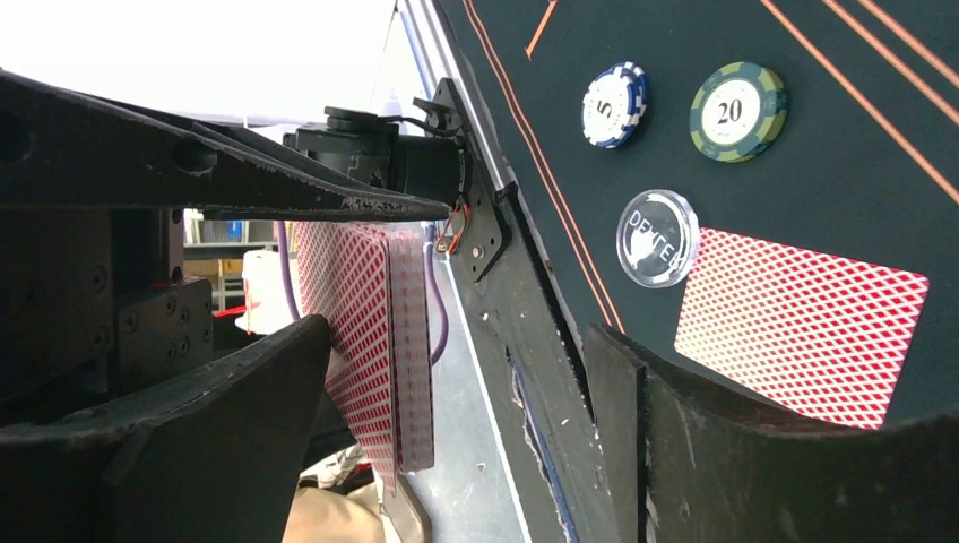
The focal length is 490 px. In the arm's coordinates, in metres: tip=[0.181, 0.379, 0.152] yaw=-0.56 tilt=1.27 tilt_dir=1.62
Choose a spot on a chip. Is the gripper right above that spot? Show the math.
Chip: pixel (737, 112)
Spot straight below the gripper: (455, 327)
Gap right in the image ≈ 0.010 m
Gap up in the image ≈ 0.083 m
Image right, in the arm's axes = (cos(yaw), sin(yaw)) = (cos(-0.56), sin(-0.56)) = (0.847, -0.531)
Image up, in the arm's axes = (-sin(yaw), cos(yaw)) = (0.531, 0.847)
Move = gap right × image right + gap up × image up = 0.010 × (0.847, -0.531) + 0.083 × (0.531, 0.847) = (0.053, 0.065) m
Goal = tip + move = (0.181, 0.379) + (0.053, 0.065) = (0.234, 0.444) m
Distance to move = √(0.053² + 0.065²) = 0.084 m
Lined up (within 0.02 m)? 0.084 ≥ 0.02, so no
